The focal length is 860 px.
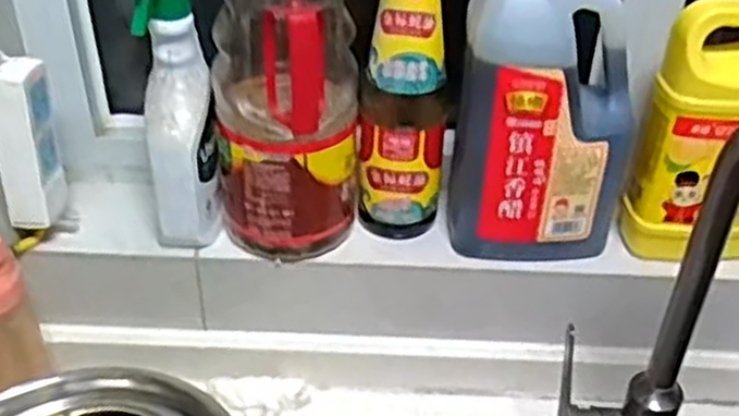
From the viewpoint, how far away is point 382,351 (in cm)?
77.6

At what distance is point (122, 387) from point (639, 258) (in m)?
0.437

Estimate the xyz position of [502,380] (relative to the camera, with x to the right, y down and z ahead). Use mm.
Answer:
(125, 162, 791)

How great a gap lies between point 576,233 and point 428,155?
0.459 feet

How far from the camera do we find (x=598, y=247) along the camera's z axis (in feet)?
2.402

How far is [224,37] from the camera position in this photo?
641mm

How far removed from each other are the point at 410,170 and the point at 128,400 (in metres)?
0.285

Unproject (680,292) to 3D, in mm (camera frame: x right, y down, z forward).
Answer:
(215, 59, 583)

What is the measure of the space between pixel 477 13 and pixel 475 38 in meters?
0.018

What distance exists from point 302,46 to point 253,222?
0.528ft

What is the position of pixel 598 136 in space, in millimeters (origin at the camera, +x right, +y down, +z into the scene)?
(183, -56, 684)

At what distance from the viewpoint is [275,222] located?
69.6 cm

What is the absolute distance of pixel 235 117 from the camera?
66.1cm

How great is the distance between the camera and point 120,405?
656 mm

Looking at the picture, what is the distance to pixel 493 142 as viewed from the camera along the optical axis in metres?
0.663

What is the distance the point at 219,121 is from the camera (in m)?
0.674

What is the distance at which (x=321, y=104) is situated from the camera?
655 mm

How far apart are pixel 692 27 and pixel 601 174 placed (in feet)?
0.419
